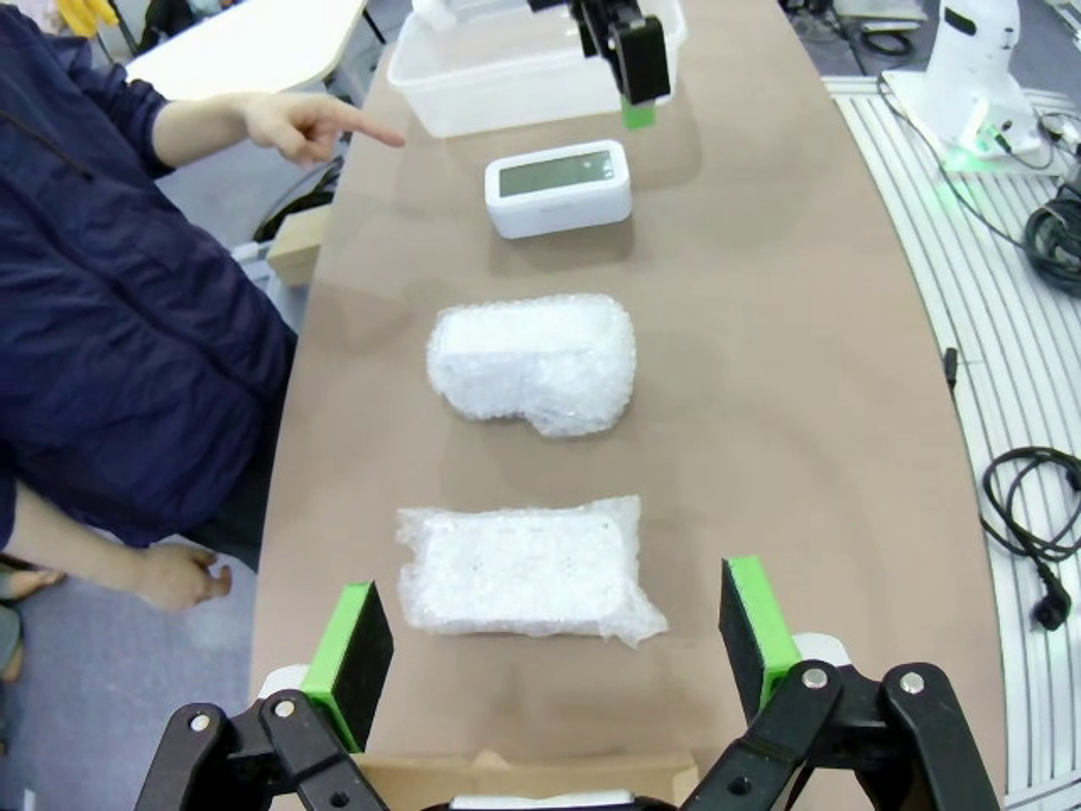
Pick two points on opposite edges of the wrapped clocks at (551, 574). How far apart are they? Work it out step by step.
Real size ≈ 16.2 cm
Edges: (399, 583), (637, 570)
Size in the image = sqrt((637 - 399)^2 + (583 - 570)^2) = 238 px
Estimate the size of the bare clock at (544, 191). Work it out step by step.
Real size ≈ 13.6 cm
Edges: (485, 201), (628, 178)
Size in the image = sqrt((628 - 485)^2 + (201 - 178)^2) = 145 px
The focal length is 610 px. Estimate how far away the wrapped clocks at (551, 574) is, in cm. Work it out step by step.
Distance = focal length * real size / size in the image = 610 * 16.2 / 238 = 41.5 cm
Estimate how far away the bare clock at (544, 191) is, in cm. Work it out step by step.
Distance = focal length * real size / size in the image = 610 * 13.6 / 145 = 57.2 cm
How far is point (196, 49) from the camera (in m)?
1.050
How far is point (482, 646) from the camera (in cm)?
43.0
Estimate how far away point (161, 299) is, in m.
0.498
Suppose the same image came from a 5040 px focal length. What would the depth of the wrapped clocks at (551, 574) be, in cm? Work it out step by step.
Distance = focal length * real size / size in the image = 5040 * 16.2 / 238 = 343.1 cm
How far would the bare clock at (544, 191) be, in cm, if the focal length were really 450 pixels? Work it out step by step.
Distance = focal length * real size / size in the image = 450 * 13.6 / 145 = 42.2 cm
